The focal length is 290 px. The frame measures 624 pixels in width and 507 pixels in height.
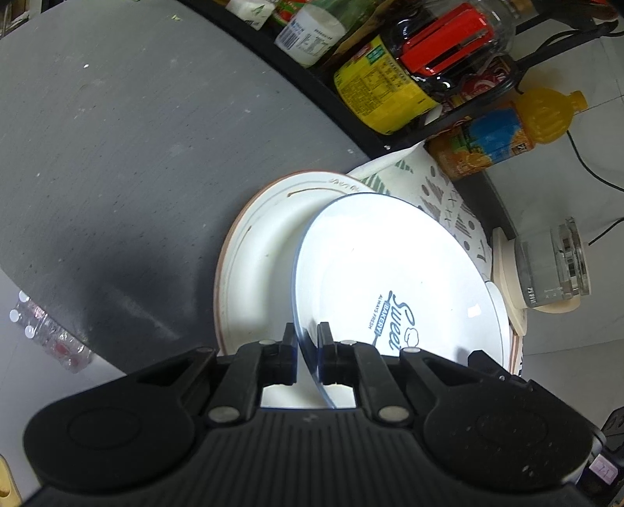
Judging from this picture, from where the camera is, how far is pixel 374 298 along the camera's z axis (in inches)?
7.89

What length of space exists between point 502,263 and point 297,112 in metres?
0.438

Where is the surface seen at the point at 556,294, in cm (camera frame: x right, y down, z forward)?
(43.5, 6.0, 37.2)

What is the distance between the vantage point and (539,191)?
420mm

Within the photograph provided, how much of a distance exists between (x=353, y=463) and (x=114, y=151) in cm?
20.7

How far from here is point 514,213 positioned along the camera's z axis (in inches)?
19.25

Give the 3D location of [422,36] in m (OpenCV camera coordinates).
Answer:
(0.100, -0.197, 0.186)

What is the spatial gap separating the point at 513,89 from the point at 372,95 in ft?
0.786

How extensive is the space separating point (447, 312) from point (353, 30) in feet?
0.951

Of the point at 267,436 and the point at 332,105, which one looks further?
the point at 332,105

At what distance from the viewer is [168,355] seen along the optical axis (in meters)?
0.152

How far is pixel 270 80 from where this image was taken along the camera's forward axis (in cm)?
24.8

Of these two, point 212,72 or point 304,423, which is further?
point 212,72

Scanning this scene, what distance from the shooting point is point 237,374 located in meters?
0.078

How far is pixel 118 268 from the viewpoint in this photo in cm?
14.5

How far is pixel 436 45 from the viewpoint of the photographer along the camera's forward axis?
0.583ft
